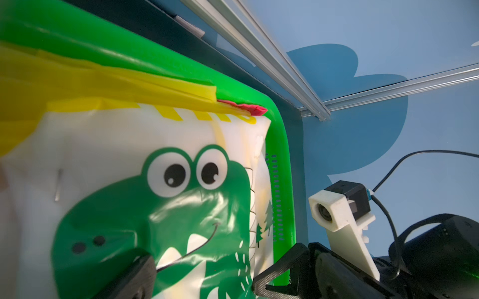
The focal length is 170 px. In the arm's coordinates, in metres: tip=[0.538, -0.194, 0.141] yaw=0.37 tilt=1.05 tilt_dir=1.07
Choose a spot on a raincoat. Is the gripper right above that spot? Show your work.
Raincoat: at (181, 207)
Going straight down, the gripper lands at: (199, 237)
Gap right in the image ≈ -0.017 m
Gap up in the image ≈ 0.020 m
Image right, in the arm's axes = (cos(yaw), sin(yaw)) = (cos(0.37), sin(0.37)) = (0.932, 0.362)
Image up, in the arm's axes = (-sin(yaw), cos(yaw)) = (-0.362, 0.932)
Move = gap right · image right + gap up · image up = -0.017 · (0.932, 0.362) + 0.020 · (-0.362, 0.932) = (-0.023, 0.012) m
Target = tip + move = (0.538, -0.194) + (-0.023, 0.012) = (0.515, -0.182) m
Length of the move = √((-0.023)² + 0.012²) = 0.026 m
Lined up (within 0.02 m)? 0.026 ≥ 0.02, so no
